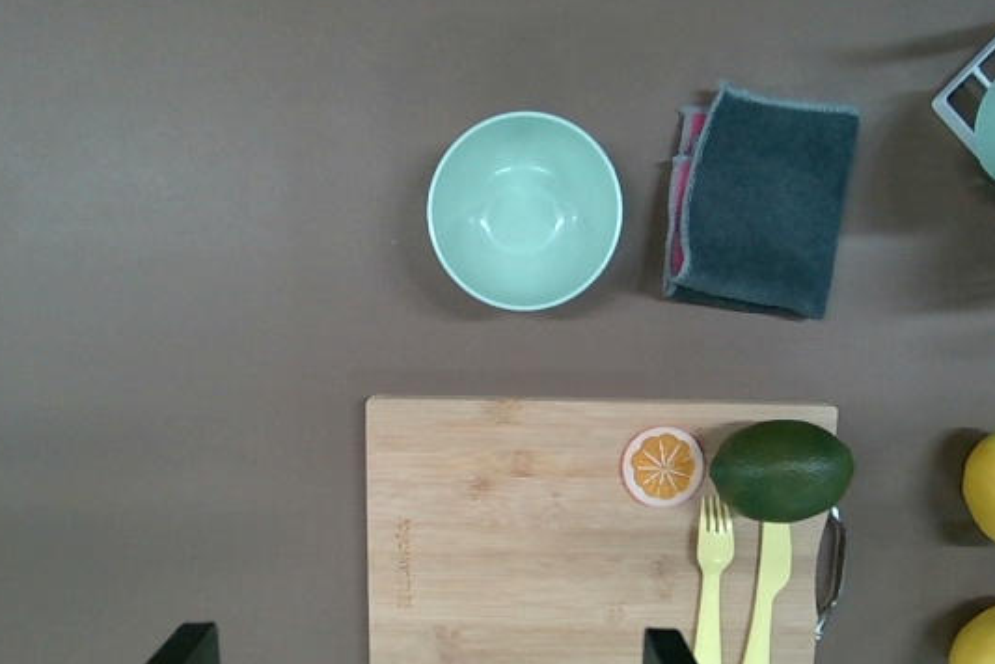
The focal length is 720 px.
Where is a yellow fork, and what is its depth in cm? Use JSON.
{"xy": [714, 538], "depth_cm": 50.6}
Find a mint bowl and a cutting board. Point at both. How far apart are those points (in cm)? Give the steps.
Mint bowl: pixel (524, 198), depth ~ 48.0 cm
Cutting board: pixel (520, 571), depth ~ 52.2 cm
Difference in the image plane ~ 25.9 cm
Depth difference = 52.2 - 48.0 = 4.2 cm
Total distance = sqrt(difference in the image plane**2 + depth difference**2) = sqrt(25.9**2 + 4.2**2) = 26.2 cm
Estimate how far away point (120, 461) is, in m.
0.528
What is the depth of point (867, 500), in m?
0.521
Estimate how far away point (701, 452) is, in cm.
50.2
